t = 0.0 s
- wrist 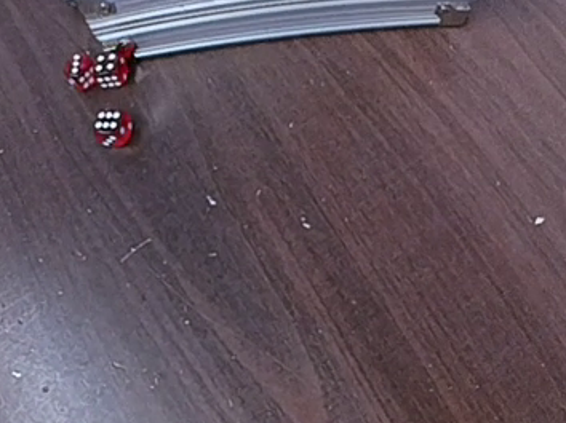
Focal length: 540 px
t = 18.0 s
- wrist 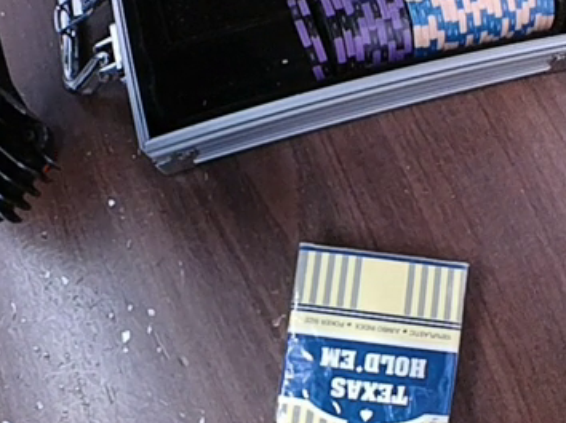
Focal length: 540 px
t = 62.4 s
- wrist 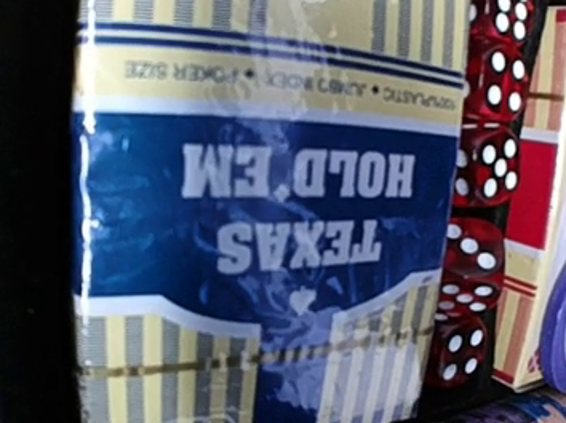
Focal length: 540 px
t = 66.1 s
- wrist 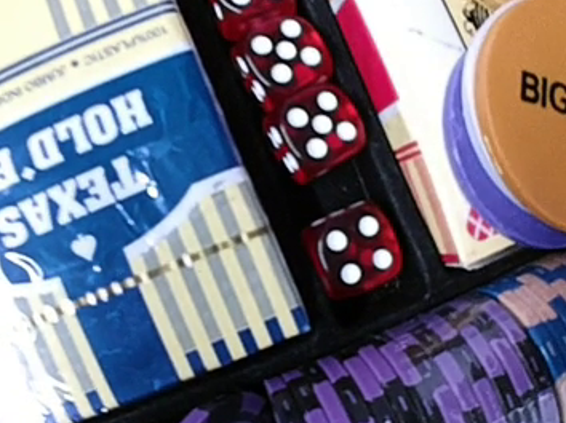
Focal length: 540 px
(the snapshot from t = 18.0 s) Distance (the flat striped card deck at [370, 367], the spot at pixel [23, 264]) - 0.17 meters
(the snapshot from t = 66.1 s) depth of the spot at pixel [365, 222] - 0.11 meters
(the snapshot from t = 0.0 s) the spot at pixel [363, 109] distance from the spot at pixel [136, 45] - 0.13 meters
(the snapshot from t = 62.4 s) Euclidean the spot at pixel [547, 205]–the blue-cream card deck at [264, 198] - 0.07 meters
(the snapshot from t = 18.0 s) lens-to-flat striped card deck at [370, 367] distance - 0.19 meters
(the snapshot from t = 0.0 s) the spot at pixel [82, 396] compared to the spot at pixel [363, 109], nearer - the spot at pixel [82, 396]
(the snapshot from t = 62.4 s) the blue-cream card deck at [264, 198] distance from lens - 0.07 meters
